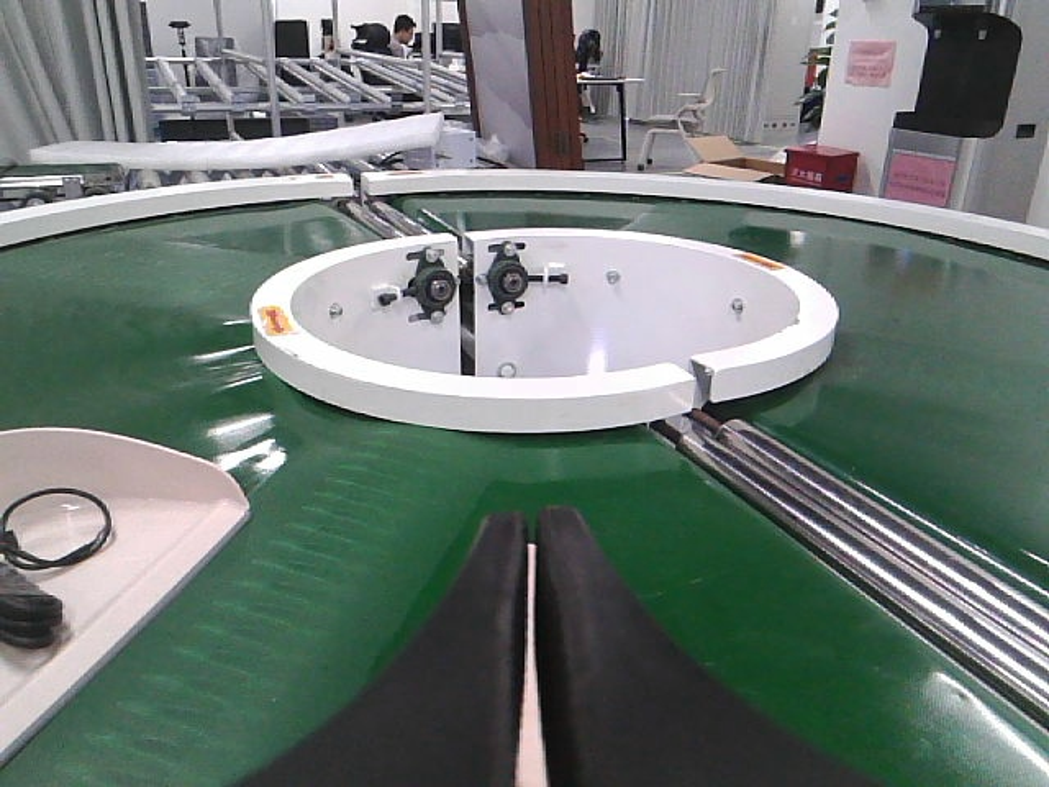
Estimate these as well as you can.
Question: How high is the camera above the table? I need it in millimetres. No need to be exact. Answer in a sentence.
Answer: The camera is at 308 mm.

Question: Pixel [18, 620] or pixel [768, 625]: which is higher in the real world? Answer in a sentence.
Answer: It's pixel [18, 620].

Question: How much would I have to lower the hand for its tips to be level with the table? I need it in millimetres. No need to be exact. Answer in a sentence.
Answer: The tips are 234 mm up.

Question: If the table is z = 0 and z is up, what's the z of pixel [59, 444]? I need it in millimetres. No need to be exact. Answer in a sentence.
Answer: Its height is 47 mm.

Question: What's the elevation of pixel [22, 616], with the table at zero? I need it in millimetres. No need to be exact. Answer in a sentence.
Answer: It's 24 mm up.

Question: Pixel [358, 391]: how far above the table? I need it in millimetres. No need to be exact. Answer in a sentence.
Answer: It's 27 mm up.

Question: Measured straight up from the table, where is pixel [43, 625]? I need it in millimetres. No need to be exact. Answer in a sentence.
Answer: It's 18 mm up.

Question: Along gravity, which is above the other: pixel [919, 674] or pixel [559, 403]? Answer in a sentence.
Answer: It's pixel [559, 403].

